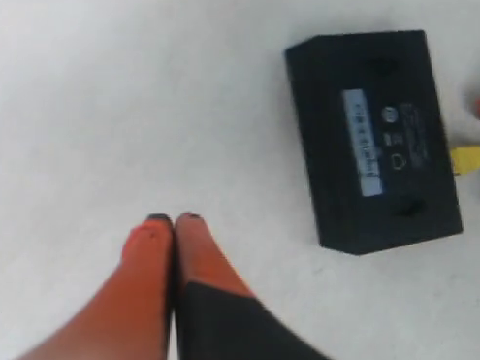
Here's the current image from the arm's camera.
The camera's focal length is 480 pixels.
[request] Jaw opening for the black network box? A rough figure will do.
[reply] About 56 mm
[request] What is the longest measurement of the black network box? A rough figure will do.
[reply] About 84 mm
[request] Depth to the black network box, please. A rough figure will do.
[reply] About 187 mm
